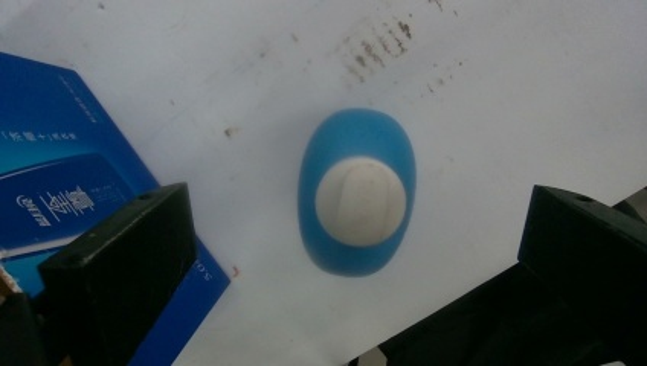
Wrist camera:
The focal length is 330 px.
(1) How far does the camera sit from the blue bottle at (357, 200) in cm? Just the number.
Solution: 11.0
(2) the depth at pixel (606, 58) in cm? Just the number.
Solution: 27.9
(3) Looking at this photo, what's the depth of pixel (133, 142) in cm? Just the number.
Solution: 31.0
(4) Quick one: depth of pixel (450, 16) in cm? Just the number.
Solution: 27.9
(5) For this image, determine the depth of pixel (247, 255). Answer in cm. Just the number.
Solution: 32.5
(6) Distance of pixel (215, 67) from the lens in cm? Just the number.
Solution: 29.5
